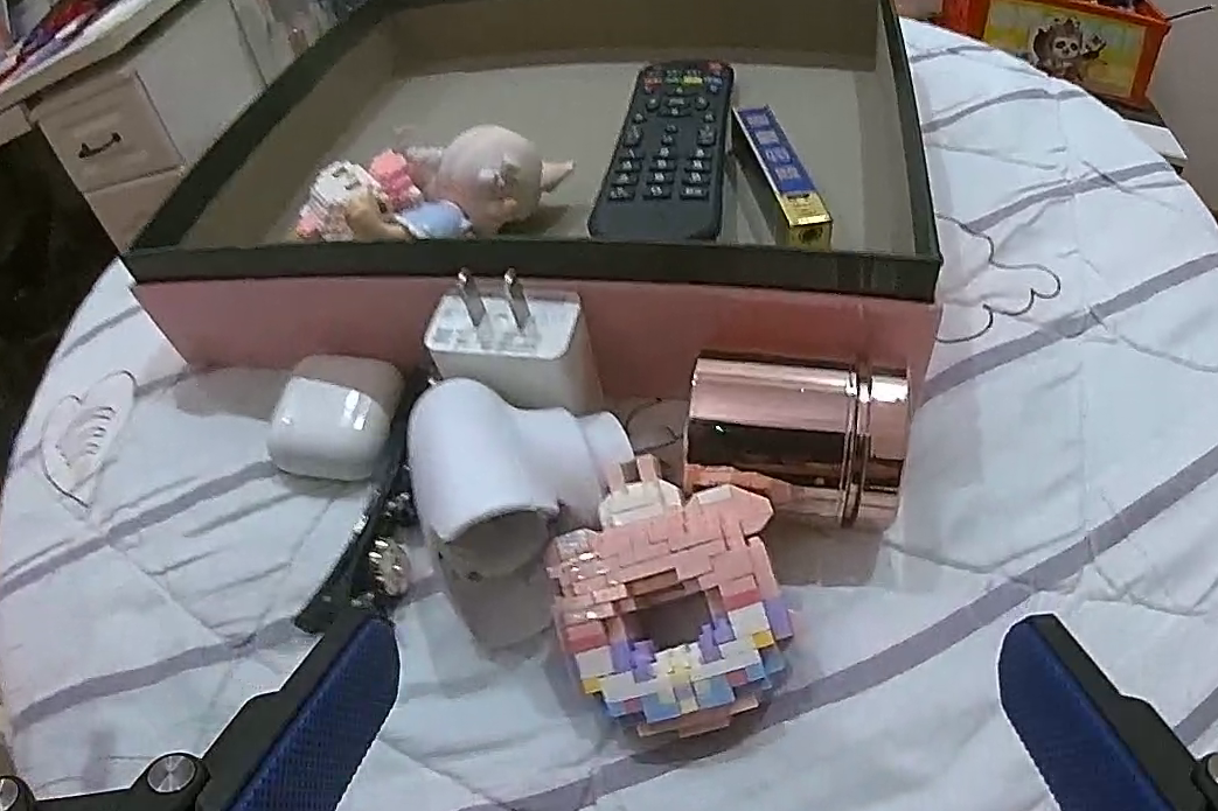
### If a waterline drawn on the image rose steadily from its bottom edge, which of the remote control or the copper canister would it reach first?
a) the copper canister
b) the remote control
a

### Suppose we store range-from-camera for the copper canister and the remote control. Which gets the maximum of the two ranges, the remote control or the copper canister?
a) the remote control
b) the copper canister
a

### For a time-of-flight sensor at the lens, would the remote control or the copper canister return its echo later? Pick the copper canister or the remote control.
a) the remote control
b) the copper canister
a

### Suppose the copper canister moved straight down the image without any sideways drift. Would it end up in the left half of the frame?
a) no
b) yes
a

